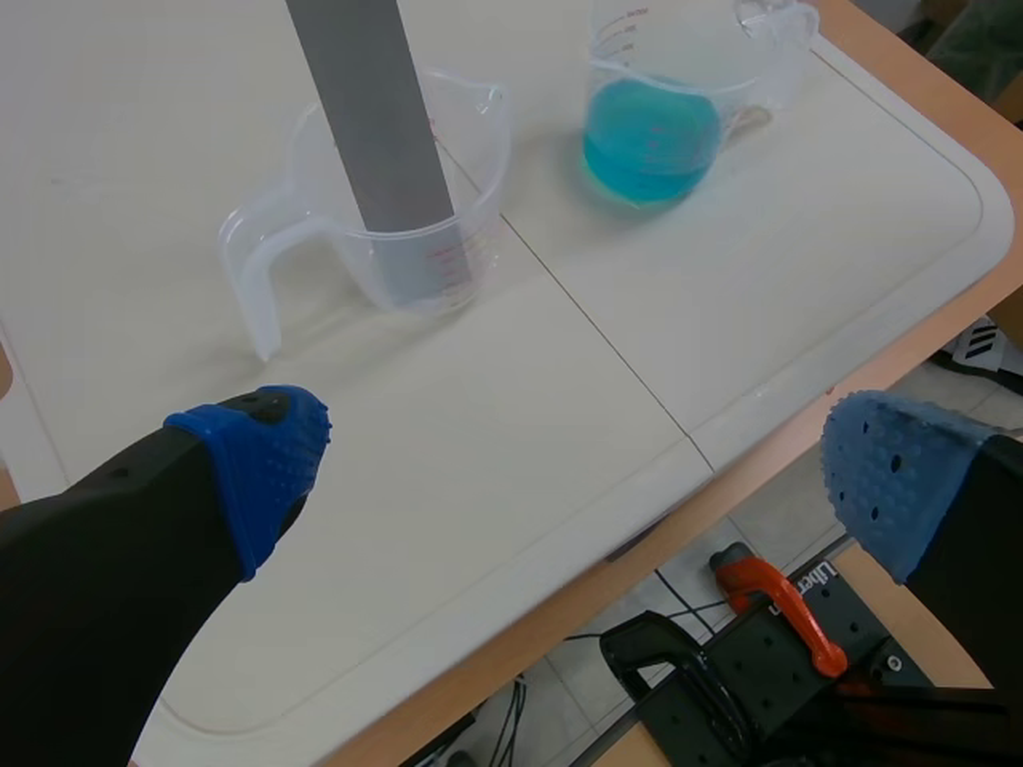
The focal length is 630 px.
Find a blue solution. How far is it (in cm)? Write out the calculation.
Location: (651, 143)
Edges: (587, 129), (712, 159)
Size in pixels = sqrt((712 - 587)^2 + (159 - 129)^2) = 129 px
Physical size ≈ 7.1 cm
Depth = focal length * physical size / size in pixels = 630 * 7.1 / 129 = 34.7 cm
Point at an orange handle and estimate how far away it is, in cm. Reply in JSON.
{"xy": [752, 574], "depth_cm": 48.2}
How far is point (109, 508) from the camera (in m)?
0.068
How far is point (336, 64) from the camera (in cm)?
21.8
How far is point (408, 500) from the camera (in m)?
0.283
